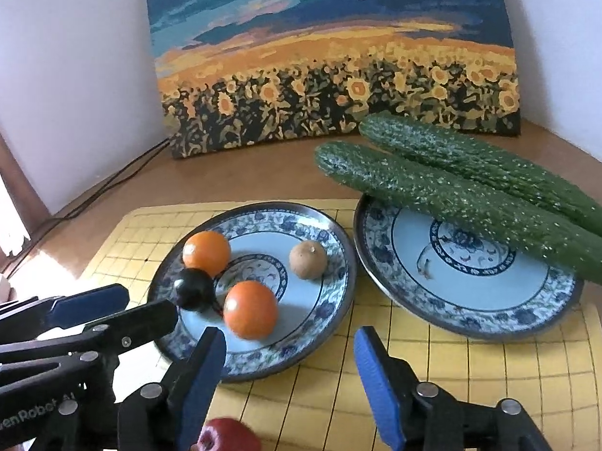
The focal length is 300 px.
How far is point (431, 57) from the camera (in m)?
0.27
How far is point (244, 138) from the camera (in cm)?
36.9
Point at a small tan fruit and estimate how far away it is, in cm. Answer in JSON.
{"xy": [308, 259], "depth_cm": 17.8}
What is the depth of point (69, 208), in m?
0.43
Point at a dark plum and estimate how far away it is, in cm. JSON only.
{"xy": [193, 288], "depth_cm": 17.8}
